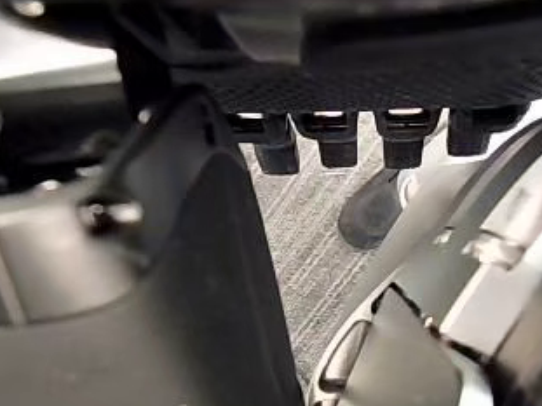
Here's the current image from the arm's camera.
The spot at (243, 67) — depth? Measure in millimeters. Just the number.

68

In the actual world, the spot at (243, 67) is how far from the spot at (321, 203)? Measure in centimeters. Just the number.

56

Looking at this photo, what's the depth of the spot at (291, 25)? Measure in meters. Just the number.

0.06

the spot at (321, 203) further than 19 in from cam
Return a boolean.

true

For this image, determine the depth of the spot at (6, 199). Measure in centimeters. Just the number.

5

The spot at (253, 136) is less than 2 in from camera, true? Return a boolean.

false

